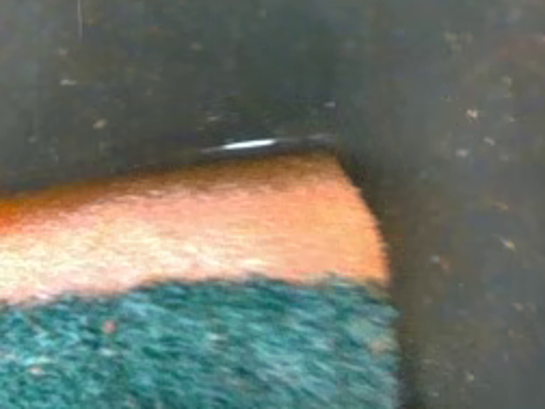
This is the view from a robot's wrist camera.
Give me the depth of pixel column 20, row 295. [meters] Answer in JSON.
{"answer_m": 0.06}
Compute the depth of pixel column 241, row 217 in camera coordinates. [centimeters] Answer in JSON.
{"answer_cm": 7}
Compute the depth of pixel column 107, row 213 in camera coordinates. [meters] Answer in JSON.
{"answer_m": 0.07}
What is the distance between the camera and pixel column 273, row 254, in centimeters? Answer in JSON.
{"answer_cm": 7}
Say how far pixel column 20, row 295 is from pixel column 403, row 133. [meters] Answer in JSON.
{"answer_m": 0.05}
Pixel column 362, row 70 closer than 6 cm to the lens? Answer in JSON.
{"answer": false}
